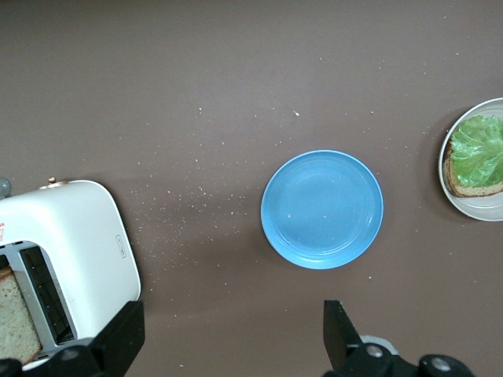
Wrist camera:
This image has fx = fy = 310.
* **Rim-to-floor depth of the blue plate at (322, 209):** 17 millimetres
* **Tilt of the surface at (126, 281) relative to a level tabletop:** 89 deg
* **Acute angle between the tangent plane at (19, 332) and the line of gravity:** 2 deg
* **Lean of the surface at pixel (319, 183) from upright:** 87 deg
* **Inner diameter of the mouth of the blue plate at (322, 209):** 186 millimetres
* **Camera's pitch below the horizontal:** 81 deg
